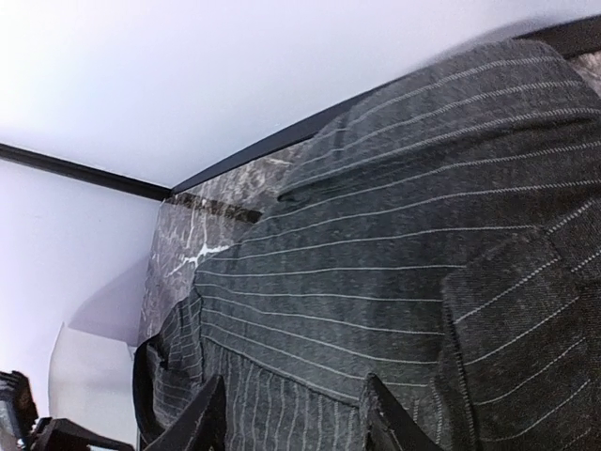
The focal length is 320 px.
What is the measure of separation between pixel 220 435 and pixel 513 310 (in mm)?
90

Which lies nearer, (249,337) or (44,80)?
(249,337)

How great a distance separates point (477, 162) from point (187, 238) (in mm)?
376

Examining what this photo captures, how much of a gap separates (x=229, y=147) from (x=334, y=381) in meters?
0.299

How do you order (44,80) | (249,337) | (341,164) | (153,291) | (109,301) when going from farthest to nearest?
(109,301) → (153,291) → (44,80) → (249,337) → (341,164)

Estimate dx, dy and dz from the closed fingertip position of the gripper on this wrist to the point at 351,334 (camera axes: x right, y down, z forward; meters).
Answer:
(0.025, -0.006, 0.035)

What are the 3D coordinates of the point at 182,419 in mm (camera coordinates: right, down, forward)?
(-27, 47, 66)

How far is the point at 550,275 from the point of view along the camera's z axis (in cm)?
6.2

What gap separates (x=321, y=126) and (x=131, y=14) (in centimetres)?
15.0

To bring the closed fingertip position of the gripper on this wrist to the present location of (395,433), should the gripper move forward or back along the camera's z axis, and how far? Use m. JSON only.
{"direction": "back", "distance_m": 0.034}

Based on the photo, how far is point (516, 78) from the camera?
0.253 ft

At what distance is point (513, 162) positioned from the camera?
80mm

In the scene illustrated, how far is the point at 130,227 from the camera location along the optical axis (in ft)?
2.164

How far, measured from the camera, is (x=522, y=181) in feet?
0.250

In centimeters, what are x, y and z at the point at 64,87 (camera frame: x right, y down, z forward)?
(-23.1, -14.0, 24.9)

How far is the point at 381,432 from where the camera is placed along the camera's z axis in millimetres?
68

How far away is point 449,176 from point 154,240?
0.614 m

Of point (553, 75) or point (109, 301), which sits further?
point (109, 301)

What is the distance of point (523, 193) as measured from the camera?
7.6cm

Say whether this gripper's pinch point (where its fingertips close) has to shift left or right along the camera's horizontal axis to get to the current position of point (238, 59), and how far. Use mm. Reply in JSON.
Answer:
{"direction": "left", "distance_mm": 36}

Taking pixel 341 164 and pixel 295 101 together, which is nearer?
pixel 341 164

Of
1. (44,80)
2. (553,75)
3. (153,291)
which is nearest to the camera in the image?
(553,75)

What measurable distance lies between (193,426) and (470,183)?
0.343 ft

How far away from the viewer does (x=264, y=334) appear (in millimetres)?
195

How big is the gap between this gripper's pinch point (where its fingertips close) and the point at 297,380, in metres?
0.074

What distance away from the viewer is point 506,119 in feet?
0.261

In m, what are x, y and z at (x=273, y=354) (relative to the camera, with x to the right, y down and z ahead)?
(-0.011, 0.077, 0.183)
